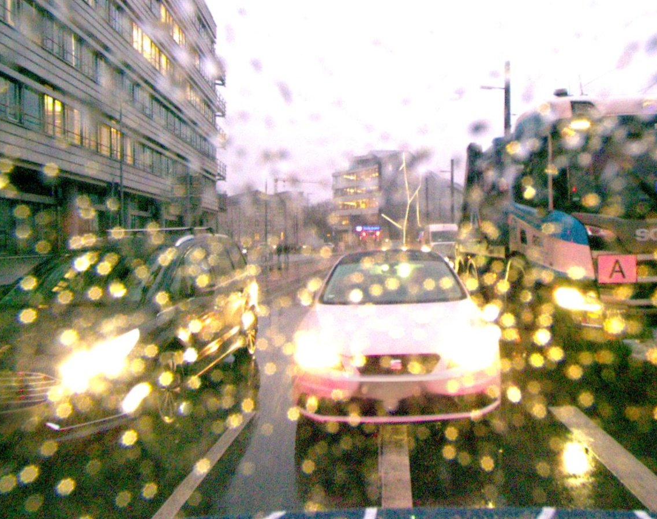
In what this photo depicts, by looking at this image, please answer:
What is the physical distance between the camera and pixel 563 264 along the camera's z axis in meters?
5.26

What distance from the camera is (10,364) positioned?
3968 mm

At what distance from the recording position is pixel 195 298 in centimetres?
547

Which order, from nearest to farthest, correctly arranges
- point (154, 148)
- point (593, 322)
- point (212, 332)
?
point (593, 322), point (212, 332), point (154, 148)

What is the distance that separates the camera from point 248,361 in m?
7.35

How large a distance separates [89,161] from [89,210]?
375 centimetres

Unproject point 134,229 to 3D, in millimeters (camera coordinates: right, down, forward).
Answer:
(-11564, -1829, 33116)

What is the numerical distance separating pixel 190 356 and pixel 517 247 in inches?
163

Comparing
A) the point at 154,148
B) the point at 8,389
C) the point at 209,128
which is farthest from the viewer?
the point at 209,128

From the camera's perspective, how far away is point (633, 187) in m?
6.23

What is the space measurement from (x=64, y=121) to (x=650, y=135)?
2263 cm

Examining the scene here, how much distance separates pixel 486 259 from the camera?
8.51 metres

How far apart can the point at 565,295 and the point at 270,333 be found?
609cm

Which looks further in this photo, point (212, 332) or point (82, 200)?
point (82, 200)

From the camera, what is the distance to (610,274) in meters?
5.10

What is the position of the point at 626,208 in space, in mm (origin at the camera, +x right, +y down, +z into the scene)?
(4142, -704, 6897)

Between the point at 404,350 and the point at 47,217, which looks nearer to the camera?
the point at 404,350

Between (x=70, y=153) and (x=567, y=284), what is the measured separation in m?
22.1

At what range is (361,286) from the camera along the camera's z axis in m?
6.30

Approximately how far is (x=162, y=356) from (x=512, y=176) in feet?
16.1

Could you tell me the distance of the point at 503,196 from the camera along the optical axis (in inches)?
337

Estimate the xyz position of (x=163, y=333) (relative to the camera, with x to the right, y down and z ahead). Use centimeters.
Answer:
(-143, 65, 481)

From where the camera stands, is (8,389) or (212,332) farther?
(212,332)
